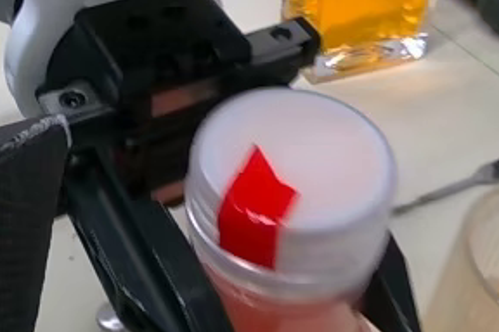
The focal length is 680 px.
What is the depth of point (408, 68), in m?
0.466
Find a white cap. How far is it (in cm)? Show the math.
Position in the image: (321, 146)
Endpoints: (272, 295), (306, 92)
Size in pixels = sqrt((306 - 272)^2 + (295 - 92)^2) = 206 px
Physical size ≈ 3.8 cm
Depth = focal length * physical size / size in pixels = 680 * 3.8 / 206 = 12.5 cm
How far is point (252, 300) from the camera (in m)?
0.120
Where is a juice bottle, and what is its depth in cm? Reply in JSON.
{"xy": [290, 192], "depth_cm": 11.3}
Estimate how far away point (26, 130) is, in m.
0.091
